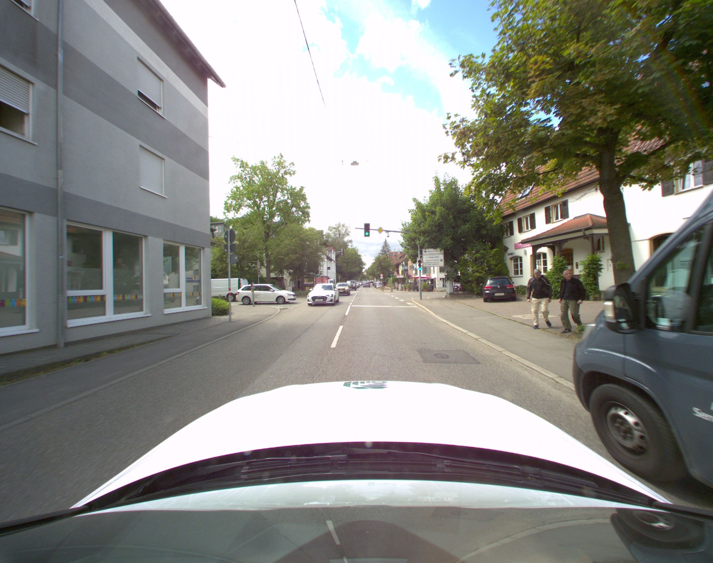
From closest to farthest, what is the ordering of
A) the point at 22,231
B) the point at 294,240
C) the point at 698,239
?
the point at 698,239
the point at 22,231
the point at 294,240

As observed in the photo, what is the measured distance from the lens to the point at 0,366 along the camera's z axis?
4813mm

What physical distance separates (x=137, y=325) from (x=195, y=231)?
14.8 ft

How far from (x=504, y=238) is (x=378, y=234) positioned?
32.1 feet

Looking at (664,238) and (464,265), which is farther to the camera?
(464,265)

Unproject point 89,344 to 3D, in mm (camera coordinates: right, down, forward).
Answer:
(-6800, 1597, 6662)

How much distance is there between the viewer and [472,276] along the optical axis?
62.5ft

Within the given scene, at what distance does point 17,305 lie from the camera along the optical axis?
580cm

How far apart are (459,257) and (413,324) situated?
13.2 m

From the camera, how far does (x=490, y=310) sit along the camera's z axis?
41.4 ft

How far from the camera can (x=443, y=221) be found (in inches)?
807

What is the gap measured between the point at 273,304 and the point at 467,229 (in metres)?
15.0

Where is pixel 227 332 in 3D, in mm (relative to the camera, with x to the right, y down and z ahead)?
(-4315, 1671, 8607)

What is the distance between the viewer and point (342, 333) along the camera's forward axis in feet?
26.3

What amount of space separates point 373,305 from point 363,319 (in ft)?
22.1

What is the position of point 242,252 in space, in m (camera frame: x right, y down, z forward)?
(-11.13, -2.55, 24.91)

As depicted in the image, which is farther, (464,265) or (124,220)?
(464,265)

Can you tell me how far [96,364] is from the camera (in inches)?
209

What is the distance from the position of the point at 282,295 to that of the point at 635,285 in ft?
61.0

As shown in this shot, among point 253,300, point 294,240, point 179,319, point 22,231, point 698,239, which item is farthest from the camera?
point 294,240

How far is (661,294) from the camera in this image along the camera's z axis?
6.15 ft

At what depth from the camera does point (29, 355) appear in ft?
18.2

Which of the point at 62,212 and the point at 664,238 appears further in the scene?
the point at 62,212
